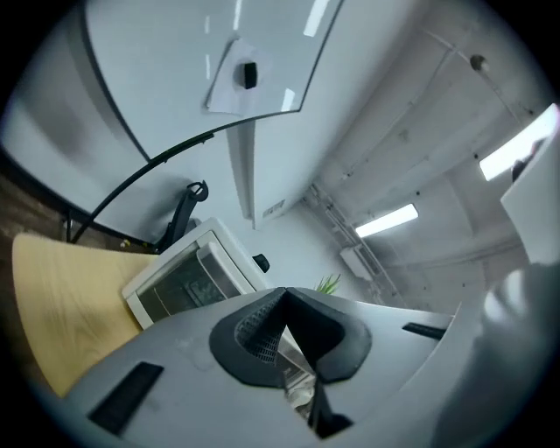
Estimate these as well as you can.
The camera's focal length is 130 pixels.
1. What is the direct line distance between the surface at x=322, y=276 and the surface at x=273, y=259, in m? Round it.
1.3 m or so.
2. So how much further back is the surface at x=273, y=259 than the surface at x=230, y=189, then, in m? Round it.
About 1.6 m.
3. depth from camera for the surface at x=273, y=228
Answer in m. Round it.
It's 3.2 m away.
4. Am I right that the surface at x=346, y=284 is closer to the camera than the surface at x=392, y=240, or not?
no
5. Using depth, how far is the surface at x=392, y=240 from the surface at x=273, y=228, in m? Round it.
Roughly 2.7 m.
6. Distance, the surface at x=358, y=192 to the surface at x=346, y=284, in m? Round it.
Roughly 2.4 m.
